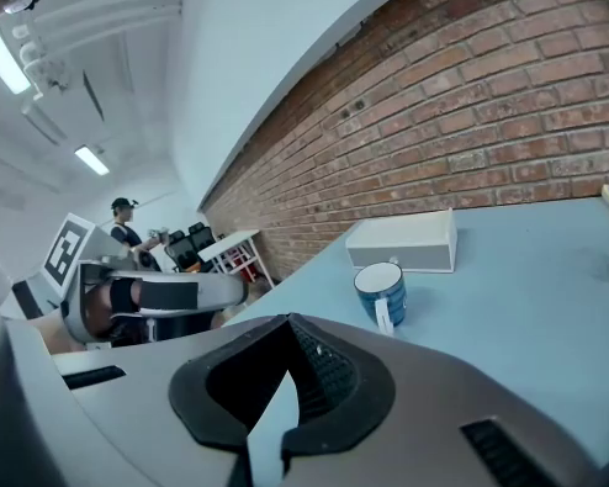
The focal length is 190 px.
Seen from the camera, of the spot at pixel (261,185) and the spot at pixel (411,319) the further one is the spot at pixel (261,185).
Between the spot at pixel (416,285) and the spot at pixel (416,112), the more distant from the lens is the spot at pixel (416,112).
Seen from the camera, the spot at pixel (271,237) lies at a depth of 165.5 centimeters.
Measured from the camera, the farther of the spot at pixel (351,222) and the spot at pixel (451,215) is the spot at pixel (351,222).
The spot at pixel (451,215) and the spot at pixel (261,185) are 122.1 centimeters apart.
